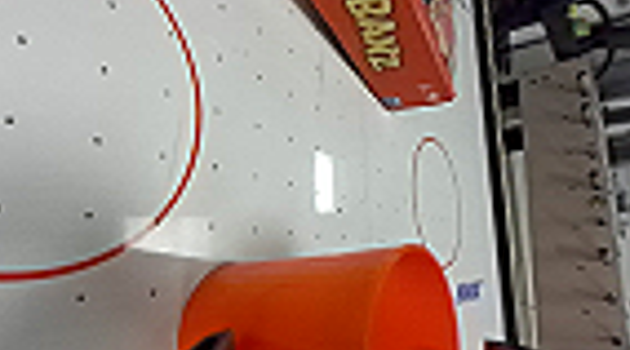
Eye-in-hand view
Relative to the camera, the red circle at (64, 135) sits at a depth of 4.8 in.
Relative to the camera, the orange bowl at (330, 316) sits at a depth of 4.5 in.
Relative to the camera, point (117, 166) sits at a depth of 5.3 in.
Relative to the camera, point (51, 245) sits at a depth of 4.5 in.
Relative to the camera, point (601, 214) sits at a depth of 62.0 in.
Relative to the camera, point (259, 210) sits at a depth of 7.4 in.
